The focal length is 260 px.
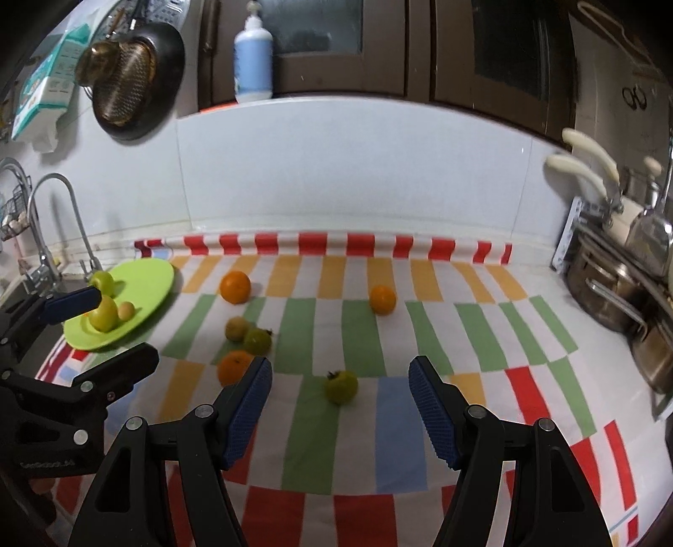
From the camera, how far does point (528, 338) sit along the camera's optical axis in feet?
0.864

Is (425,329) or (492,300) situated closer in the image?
(425,329)

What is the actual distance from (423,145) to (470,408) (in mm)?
369

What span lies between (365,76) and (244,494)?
54.2cm

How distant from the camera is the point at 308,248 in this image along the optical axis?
40.9cm

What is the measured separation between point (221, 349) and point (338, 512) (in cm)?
19.7

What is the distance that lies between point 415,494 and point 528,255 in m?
0.465

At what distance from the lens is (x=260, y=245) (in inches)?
15.91

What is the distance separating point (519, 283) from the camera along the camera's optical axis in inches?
13.71

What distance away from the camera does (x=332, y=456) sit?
169mm

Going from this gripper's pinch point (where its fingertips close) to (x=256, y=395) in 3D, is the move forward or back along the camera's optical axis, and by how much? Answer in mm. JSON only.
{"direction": "back", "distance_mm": 37}

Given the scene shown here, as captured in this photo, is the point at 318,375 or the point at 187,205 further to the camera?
the point at 187,205

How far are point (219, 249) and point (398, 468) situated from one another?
412 millimetres

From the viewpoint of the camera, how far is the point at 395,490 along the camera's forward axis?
145 mm

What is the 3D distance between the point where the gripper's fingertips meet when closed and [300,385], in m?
0.113

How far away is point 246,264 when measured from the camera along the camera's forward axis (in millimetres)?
392

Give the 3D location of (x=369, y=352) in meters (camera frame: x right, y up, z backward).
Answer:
(0.030, -0.064, -0.257)

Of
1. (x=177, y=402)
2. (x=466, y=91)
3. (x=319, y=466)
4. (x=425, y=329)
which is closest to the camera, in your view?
(x=319, y=466)

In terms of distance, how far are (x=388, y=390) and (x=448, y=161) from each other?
336 mm

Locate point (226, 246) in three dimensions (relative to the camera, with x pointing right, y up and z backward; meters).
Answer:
(-0.192, 0.074, -0.406)

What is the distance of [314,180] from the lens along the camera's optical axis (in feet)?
1.201

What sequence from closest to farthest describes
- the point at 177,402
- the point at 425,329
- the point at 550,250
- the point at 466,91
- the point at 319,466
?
the point at 319,466 → the point at 177,402 → the point at 425,329 → the point at 466,91 → the point at 550,250

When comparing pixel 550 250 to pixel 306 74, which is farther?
pixel 550 250

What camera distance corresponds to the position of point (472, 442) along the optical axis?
6.1 centimetres

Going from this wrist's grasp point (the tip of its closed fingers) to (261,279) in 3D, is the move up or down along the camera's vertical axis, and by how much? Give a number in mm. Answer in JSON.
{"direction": "up", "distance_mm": 52}

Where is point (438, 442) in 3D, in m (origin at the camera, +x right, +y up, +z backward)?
(0.034, -0.052, -0.073)

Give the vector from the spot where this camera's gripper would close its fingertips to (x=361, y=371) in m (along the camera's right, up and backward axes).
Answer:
(0.019, -0.041, -0.109)
